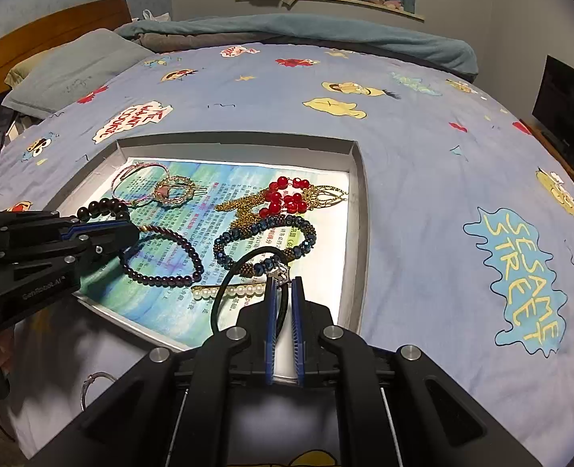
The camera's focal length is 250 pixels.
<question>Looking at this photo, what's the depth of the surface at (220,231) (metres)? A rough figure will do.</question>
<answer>Its depth is about 0.18 metres.</answer>
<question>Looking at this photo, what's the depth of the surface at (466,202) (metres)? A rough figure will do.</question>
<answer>Its depth is about 0.20 metres.</answer>
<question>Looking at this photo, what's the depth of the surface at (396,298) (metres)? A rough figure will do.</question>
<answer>Its depth is about 0.14 metres.</answer>
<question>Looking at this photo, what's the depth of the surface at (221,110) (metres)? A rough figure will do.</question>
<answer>Its depth is about 0.34 metres.</answer>
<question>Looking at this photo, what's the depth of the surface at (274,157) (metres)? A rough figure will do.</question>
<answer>Its depth is about 0.23 metres.</answer>
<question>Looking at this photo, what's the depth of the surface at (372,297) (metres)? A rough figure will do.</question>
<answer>Its depth is about 0.14 metres.</answer>
